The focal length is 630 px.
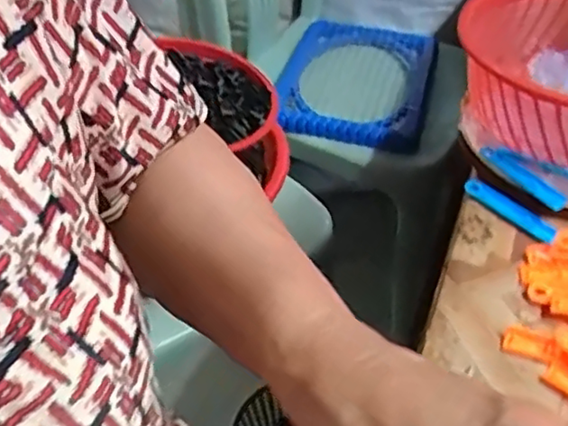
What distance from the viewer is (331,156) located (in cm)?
99.9

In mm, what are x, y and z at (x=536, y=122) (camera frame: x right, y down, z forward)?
(176, -63, 444)

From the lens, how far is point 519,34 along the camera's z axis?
1.948 ft

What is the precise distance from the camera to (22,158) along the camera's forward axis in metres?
0.207

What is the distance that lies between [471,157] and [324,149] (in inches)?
20.29

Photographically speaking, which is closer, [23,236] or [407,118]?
[23,236]

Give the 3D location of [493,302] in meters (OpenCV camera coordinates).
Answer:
(0.132, 0.056, 0.397)

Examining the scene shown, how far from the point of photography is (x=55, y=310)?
0.205 meters

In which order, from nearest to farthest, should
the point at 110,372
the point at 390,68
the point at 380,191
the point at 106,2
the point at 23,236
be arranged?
the point at 23,236
the point at 110,372
the point at 106,2
the point at 380,191
the point at 390,68

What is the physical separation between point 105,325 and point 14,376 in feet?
0.132

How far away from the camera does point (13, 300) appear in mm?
192

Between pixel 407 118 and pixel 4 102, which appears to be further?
pixel 407 118

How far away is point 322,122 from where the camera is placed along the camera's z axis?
0.994m

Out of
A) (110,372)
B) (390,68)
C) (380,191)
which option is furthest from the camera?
(390,68)

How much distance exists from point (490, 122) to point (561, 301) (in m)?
0.161

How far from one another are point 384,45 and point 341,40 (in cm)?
8.1

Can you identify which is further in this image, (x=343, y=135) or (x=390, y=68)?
(x=390, y=68)

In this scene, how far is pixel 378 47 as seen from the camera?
1188 mm

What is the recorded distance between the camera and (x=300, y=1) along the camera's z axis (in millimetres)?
1218

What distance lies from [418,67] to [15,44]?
3.266 ft

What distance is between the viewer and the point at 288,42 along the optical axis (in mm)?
1217

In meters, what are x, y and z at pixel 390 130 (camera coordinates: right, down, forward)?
(0.167, -0.129, 0.997)

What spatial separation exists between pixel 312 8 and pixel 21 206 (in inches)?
43.03
